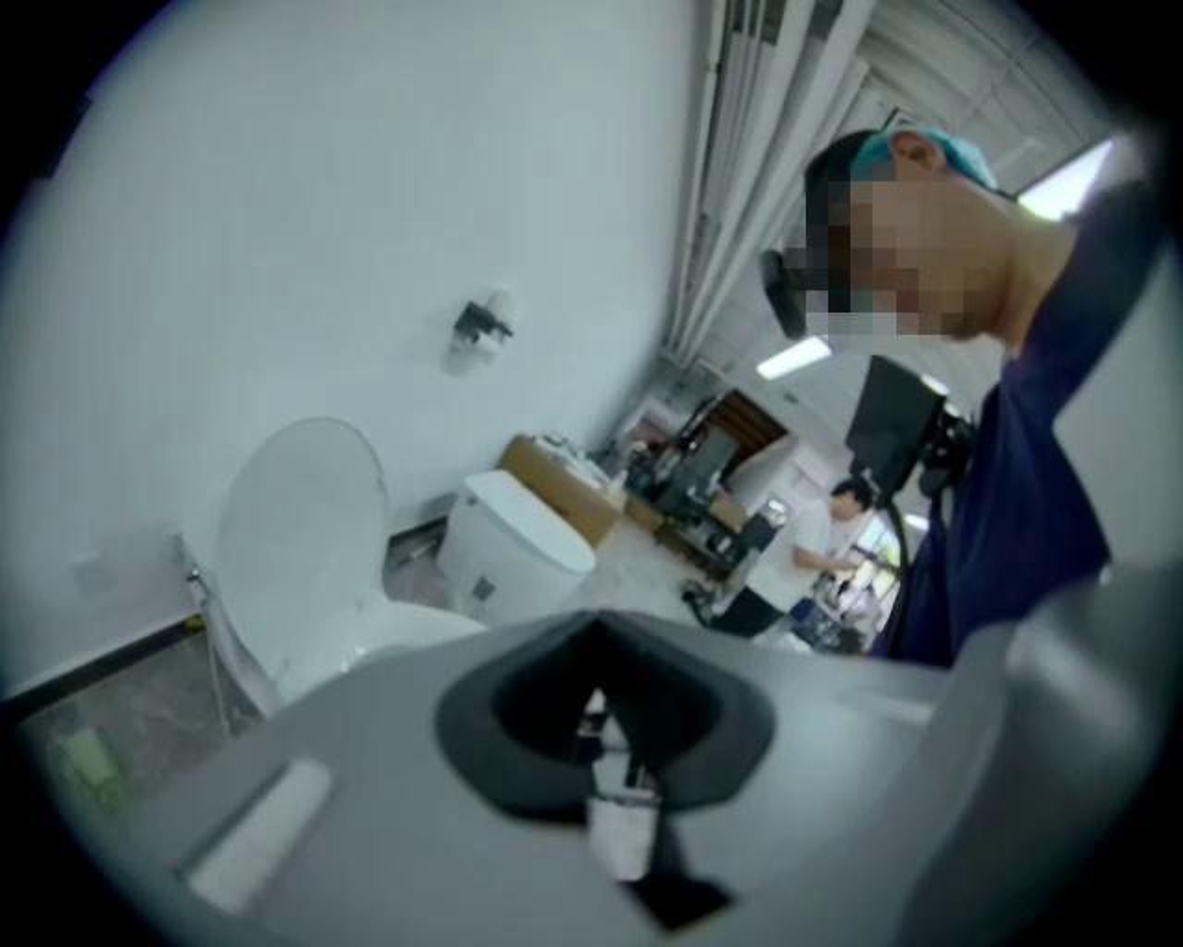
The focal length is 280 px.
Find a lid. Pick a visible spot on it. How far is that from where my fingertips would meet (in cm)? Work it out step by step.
Where the fingertips would meet: pixel (611, 603), depth ≈ 11.0 cm
Lid: pixel (524, 515), depth ≈ 118.6 cm
Ahead = object depth − fingertip depth = 118.6 − 11.0 = 107.6 cm
Right of the fingertips ≈ -30.5 cm
Down from the fingertips ≈ 11.8 cm
Total distance = √(ahead² + right² + down²) = √(107.6² + (-30.5)² + 11.8²) = 112.5 cm
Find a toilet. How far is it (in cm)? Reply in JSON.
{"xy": [511, 553], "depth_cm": 106.9}
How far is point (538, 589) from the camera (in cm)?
110.0
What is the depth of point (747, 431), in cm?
419.8
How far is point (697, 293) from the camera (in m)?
2.188
